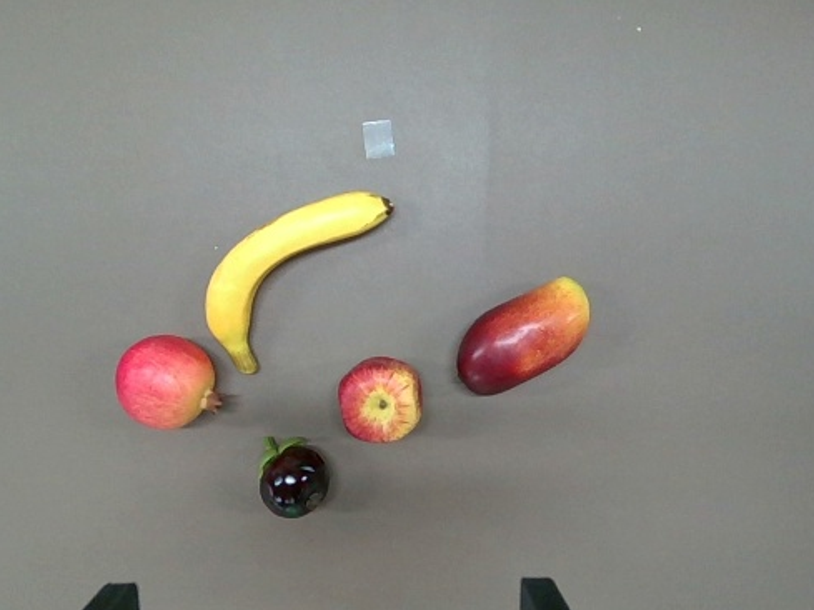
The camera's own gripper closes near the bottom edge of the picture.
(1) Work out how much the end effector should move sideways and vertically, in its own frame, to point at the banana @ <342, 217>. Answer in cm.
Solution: The in-plane displacement from the gripper axis to the banana @ <342, 217> amounts to 1.7 cm left and 13.7 cm up.
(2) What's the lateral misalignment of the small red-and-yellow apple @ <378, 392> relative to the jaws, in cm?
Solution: Maybe 1.3 cm right.
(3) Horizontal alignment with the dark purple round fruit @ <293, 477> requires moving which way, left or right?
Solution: It's left for the dark purple round fruit @ <293, 477>.
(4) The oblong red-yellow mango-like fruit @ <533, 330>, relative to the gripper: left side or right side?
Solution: Right!
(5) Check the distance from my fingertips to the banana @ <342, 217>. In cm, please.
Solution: 39.3 cm from the fingertips.
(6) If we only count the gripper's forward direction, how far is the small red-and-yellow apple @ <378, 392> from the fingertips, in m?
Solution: Around 0.342 m to go.
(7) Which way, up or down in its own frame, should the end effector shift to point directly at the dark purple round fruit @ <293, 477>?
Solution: For pointing at the dark purple round fruit @ <293, 477>, the required vertical shift in the gripper's own frame is down.
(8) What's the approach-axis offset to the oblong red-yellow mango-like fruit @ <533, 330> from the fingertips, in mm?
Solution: 342 mm forward.
